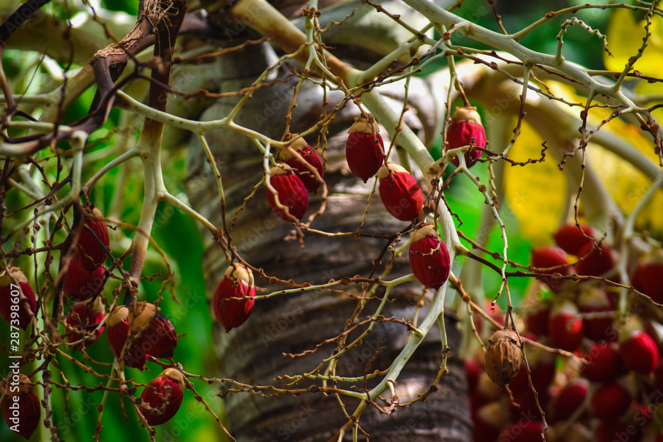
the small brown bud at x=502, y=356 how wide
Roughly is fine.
The small brown bud at x=502, y=356: about 2 centimeters.
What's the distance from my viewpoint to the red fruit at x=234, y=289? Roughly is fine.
51 centimeters.
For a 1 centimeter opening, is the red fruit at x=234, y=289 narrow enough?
No.
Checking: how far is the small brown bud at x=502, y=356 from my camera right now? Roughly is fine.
Its depth is about 46 centimeters.
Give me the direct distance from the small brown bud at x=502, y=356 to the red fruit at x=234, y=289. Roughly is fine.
Looks like 15 centimeters.
